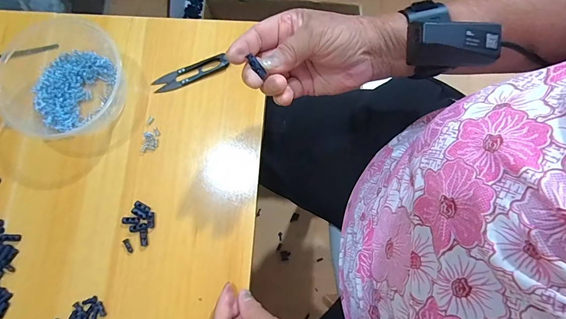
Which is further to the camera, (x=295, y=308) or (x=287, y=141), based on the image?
(x=295, y=308)

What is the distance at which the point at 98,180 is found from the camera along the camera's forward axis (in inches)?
15.93

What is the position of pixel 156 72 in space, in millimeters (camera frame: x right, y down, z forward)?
(-167, -114, 435)

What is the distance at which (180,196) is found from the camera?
1.314ft

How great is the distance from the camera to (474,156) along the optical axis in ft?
0.674

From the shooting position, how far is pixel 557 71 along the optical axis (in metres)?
0.210

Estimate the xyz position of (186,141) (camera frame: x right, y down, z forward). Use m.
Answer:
(-0.121, -0.023, 0.416)

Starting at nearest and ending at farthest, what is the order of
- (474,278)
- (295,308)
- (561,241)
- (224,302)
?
(561,241), (474,278), (224,302), (295,308)

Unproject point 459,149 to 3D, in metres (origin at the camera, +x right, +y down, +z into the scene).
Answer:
(0.115, -0.006, 0.215)

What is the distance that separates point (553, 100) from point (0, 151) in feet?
1.827

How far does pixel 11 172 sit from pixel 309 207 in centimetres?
38.4

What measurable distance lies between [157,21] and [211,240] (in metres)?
0.299

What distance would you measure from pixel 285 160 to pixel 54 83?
310 millimetres

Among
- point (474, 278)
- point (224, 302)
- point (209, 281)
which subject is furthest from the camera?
point (209, 281)

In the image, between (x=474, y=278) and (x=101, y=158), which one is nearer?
(x=474, y=278)

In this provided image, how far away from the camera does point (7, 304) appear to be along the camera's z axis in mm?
379

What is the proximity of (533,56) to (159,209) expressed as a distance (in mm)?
411

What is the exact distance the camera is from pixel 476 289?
0.652 feet

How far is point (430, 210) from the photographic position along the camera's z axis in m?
0.225

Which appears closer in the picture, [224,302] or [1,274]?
[224,302]

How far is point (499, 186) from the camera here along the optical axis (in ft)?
0.624

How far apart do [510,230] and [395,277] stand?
0.353 feet

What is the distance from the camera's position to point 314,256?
852mm
